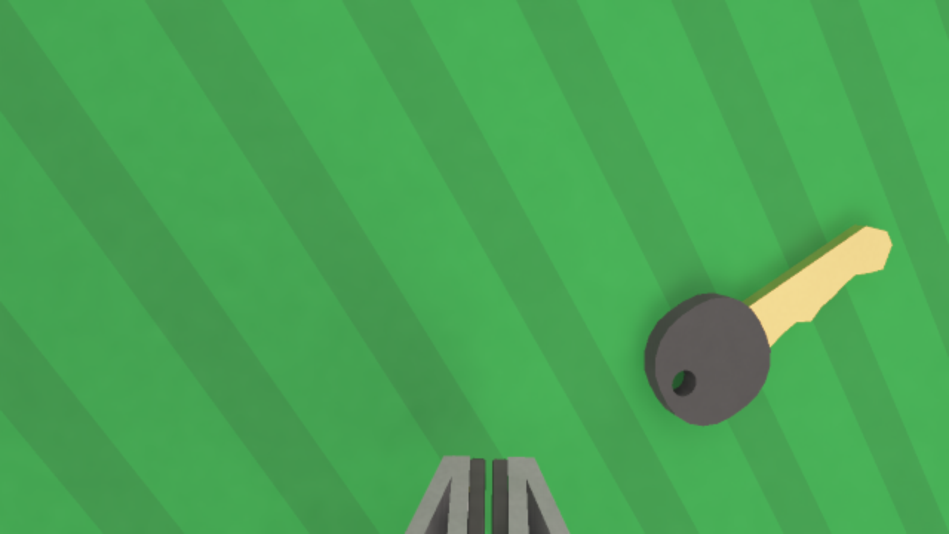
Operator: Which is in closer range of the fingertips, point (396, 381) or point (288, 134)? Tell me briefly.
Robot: Should be point (396, 381).
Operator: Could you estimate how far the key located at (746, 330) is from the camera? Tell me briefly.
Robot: Roughly 118 mm.
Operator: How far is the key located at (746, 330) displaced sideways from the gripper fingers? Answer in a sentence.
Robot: That's 38 mm to the right.
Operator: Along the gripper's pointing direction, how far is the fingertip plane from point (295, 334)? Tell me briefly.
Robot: 11 mm along the approach axis.
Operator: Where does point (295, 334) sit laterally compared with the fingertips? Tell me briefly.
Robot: Maybe 25 mm to the left.
